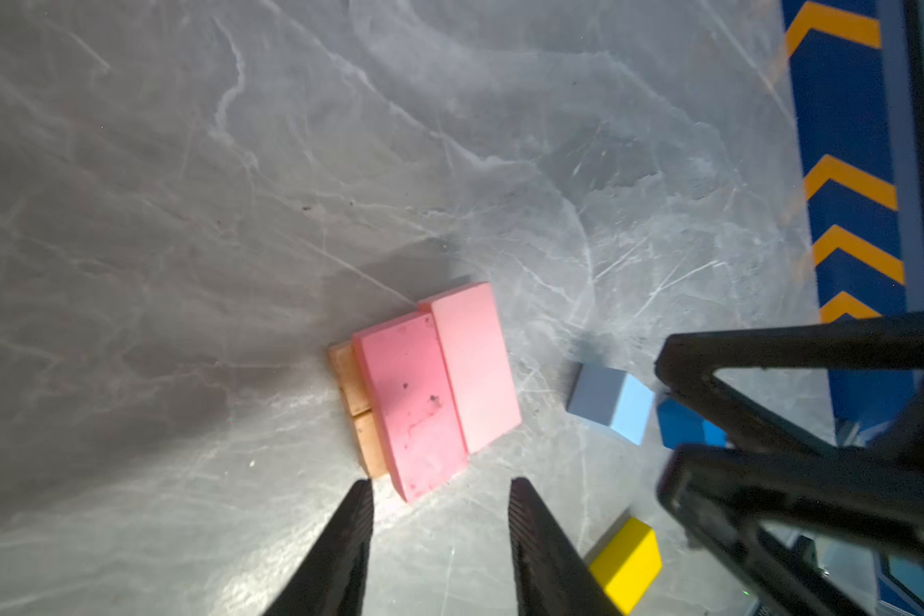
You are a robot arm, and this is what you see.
(1) Are my finger tips less than 2.8 centimetres off from the pink bar at pixel x=463, y=309?
A. Yes
B. No
Solution: B. No
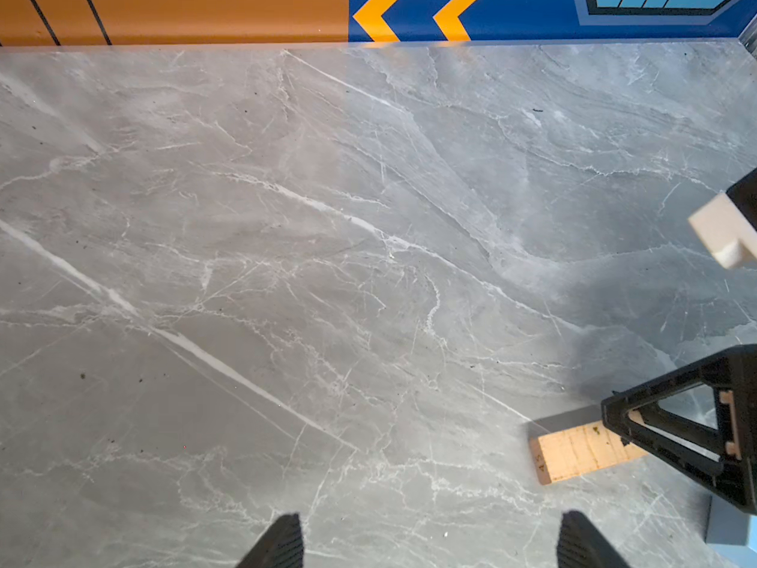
(2) Are my finger tips less than 12 centimetres off from the light-blue cube at pixel x=756, y=541?
A. No
B. Yes
Solution: A. No
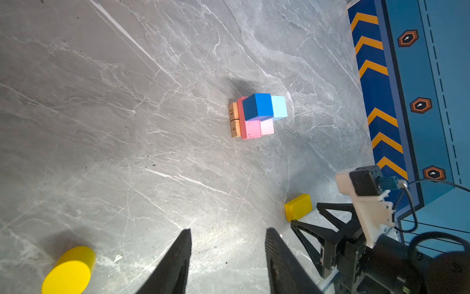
(3) Are my finger tips less than 13 centimetres off from the yellow brick at pixel x=297, y=207?
A. Yes
B. No
Solution: B. No
